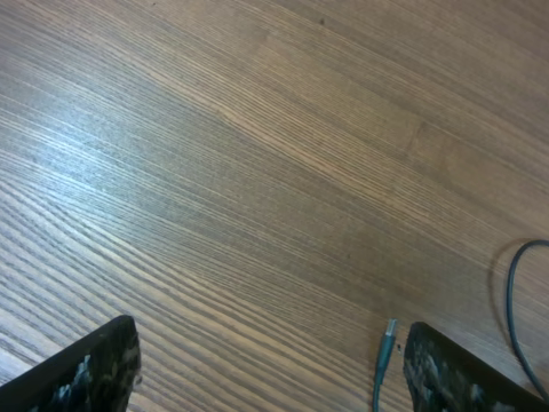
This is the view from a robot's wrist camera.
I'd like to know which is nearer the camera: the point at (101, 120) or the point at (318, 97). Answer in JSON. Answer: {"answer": "point at (101, 120)"}
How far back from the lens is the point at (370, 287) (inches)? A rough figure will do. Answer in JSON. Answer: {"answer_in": 12}
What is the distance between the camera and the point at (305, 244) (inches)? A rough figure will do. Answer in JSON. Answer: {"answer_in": 12}
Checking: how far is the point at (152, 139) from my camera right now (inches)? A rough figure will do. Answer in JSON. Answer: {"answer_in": 12}
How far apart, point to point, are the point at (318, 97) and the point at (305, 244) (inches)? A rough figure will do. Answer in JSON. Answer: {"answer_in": 5}
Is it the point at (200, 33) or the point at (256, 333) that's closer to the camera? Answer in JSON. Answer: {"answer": "point at (256, 333)"}
